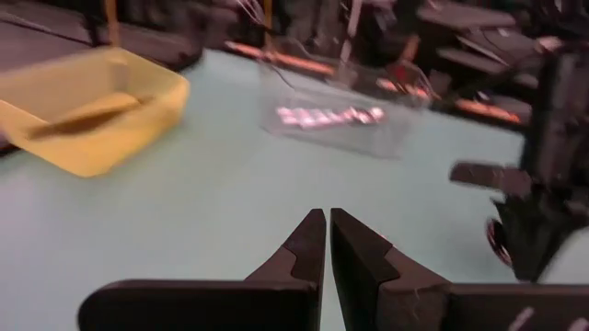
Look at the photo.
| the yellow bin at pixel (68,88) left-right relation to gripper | left |
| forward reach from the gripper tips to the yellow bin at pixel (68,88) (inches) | 11.6 |
